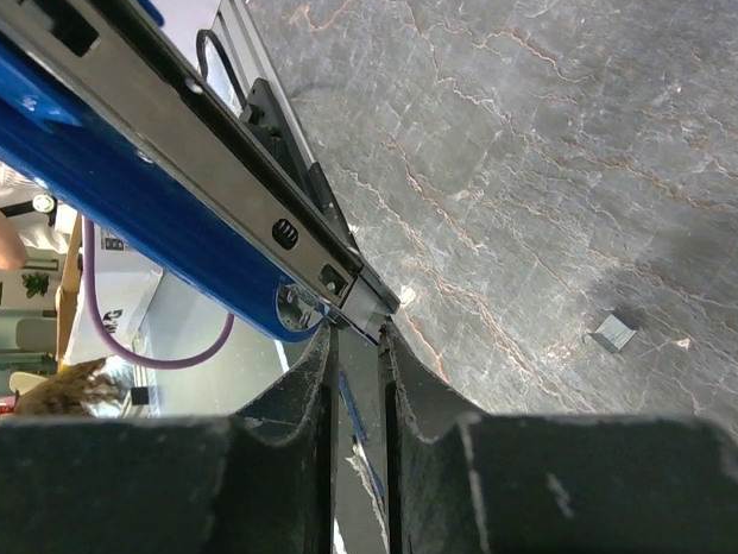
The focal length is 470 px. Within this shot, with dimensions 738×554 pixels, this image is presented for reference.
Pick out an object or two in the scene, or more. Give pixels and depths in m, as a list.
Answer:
- dark metal magazine rail [201, 167]: 0.102 m

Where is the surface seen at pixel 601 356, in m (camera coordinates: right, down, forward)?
(0.095, 0.032, 0.190)

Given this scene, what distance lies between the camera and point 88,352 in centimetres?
73.4

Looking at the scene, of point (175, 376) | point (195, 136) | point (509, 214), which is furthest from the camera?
point (175, 376)

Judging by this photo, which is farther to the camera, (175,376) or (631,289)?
(175,376)

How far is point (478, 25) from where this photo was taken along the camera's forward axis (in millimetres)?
255

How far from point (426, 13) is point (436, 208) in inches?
4.96

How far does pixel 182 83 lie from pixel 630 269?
0.563 ft

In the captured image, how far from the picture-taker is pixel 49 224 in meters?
1.241

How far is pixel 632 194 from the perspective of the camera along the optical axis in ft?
0.608

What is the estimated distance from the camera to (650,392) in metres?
0.175

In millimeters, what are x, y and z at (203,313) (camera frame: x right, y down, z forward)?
(-194, 43, 543)

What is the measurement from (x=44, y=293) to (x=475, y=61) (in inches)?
256.84

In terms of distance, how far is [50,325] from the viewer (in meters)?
5.291

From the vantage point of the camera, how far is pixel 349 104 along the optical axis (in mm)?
347

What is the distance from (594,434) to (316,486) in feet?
0.153

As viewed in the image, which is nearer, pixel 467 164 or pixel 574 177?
pixel 574 177

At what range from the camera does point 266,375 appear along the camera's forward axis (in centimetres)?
40.9
